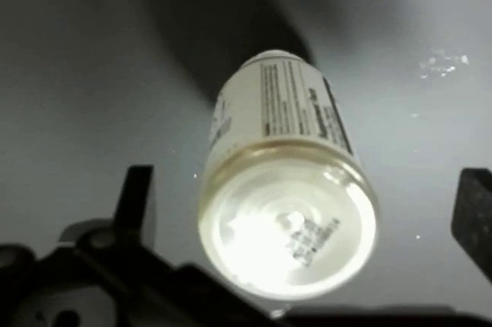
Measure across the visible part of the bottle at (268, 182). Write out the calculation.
Physical size ≈ 4.5 cm
Edge pixels: (199, 211), (351, 149)
Size in the image = √((351 − 199)² + (211 − 149)²) = 164 px
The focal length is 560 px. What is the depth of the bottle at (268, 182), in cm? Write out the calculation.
Depth = focal length × physical size / size in the image = 560 × 4.5 / 164 = 15.4 cm
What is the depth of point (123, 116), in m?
0.260
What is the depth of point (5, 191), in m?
0.282
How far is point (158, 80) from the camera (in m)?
0.252
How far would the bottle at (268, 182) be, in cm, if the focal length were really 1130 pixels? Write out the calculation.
Depth = focal length × physical size / size in the image = 1130 × 4.5 / 164 = 31.0 cm
